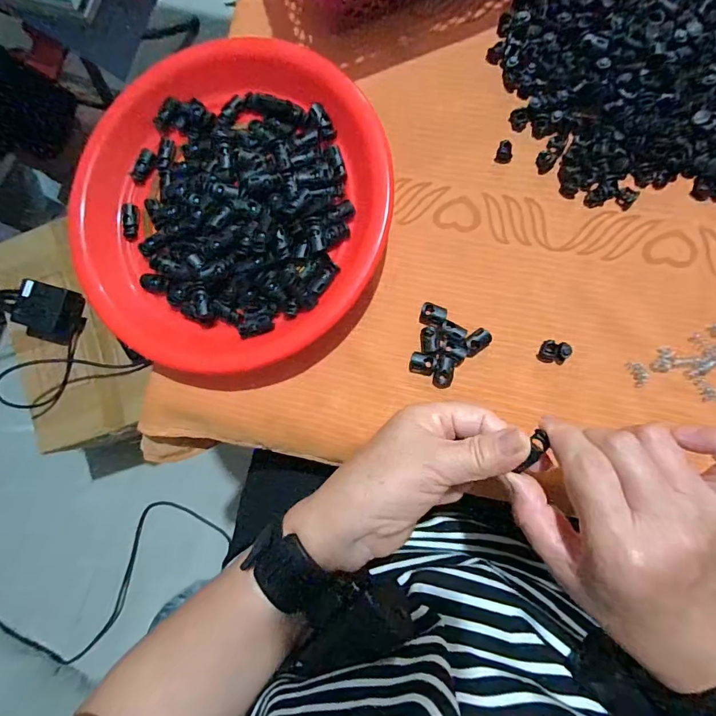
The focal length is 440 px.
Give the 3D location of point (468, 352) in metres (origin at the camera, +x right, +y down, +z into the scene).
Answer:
(0.084, -0.004, 0.334)

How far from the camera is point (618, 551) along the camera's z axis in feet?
0.66

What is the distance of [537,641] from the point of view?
0.928ft

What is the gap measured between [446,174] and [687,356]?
225mm

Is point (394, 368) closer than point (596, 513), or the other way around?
point (596, 513)

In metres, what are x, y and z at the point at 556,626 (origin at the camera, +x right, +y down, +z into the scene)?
(0.131, 0.177, 0.290)

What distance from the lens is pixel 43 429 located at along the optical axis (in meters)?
0.70

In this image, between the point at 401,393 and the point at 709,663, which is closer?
the point at 709,663

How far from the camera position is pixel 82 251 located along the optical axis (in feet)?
1.18

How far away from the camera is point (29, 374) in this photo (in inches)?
27.74

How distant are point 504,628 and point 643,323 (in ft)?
0.77

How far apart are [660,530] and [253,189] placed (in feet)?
1.07

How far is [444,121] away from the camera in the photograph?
35.8 cm

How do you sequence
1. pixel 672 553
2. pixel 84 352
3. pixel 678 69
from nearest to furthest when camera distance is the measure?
1. pixel 672 553
2. pixel 678 69
3. pixel 84 352

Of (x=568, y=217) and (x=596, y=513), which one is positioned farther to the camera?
(x=568, y=217)

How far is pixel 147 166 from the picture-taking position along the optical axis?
0.37 meters

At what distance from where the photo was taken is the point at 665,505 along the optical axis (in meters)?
0.20

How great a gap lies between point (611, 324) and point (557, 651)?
0.22m

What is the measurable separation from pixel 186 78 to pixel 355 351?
0.877 feet

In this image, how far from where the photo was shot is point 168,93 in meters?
0.36

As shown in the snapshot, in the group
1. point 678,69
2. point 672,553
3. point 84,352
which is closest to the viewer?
point 672,553

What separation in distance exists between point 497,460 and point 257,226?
0.23 metres

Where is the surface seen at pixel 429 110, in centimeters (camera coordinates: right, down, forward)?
(5.8, -20.3, 35.9)
